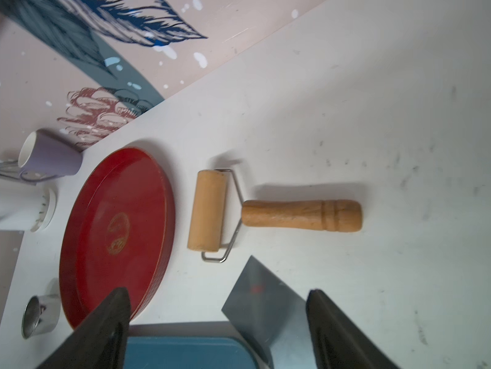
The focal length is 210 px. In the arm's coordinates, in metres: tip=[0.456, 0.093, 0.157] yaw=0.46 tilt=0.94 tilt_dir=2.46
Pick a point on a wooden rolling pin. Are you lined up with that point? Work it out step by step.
Wooden rolling pin: at (336, 216)
Going straight down, the gripper lands at: (299, 283)
Error right in the image ≈ 0.046 m
Error up in the image ≈ 0.054 m
Image right, in the arm's axes = (cos(yaw), sin(yaw)) = (cos(0.46), sin(0.46)) = (0.896, 0.444)
Image up, in the arm's axes = (-sin(yaw), cos(yaw)) = (-0.444, 0.896)
Move = error right * image right + error up * image up = 0.046 * (0.896, 0.444) + 0.054 * (-0.444, 0.896) = (0.017, 0.069) m
Target = tip + move = (0.456, 0.093) + (0.017, 0.069) = (0.473, 0.162) m
Distance to move = sqrt(0.017^2 + 0.069^2) = 0.071 m
Lined up (within 0.02 m)? 0.071 >= 0.02, so no
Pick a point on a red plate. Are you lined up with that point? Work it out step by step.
Red plate: at (119, 231)
Going straight down, the gripper lands at: (299, 283)
Error right in the image ≈ -0.315 m
Error up in the image ≈ 0.069 m
Image right, in the arm's axes = (cos(yaw), sin(yaw)) = (cos(0.46), sin(0.46)) = (0.896, 0.444)
Image up, in the arm's axes = (-sin(yaw), cos(yaw)) = (-0.444, 0.896)
Move = error right * image right + error up * image up = -0.315 * (0.896, 0.444) + 0.069 * (-0.444, 0.896) = (-0.313, -0.078) m
Target = tip + move = (0.456, 0.093) + (-0.313, -0.078) = (0.143, 0.015) m
Distance to move = sqrt((-0.313)^2 + (-0.078)^2) = 0.323 m
Lined up (within 0.02 m)? 0.323 >= 0.02, so no
